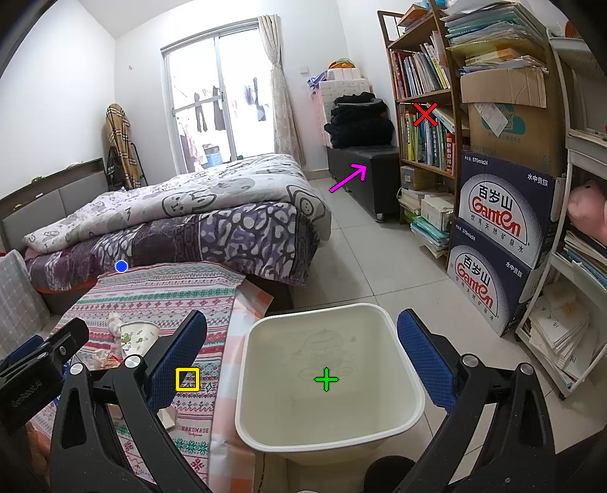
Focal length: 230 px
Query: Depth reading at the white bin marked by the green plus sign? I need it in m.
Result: 0.439 m
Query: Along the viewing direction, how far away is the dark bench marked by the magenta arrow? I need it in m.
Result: 1.201 m
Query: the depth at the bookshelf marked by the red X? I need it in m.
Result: 0.790 m
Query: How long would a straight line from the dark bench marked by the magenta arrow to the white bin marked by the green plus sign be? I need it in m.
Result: 1.087 m
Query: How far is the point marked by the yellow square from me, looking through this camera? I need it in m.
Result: 0.265 m
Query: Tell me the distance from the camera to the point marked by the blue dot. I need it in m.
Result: 0.607 m
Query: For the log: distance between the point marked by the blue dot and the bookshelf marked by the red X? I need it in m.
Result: 1.314 m
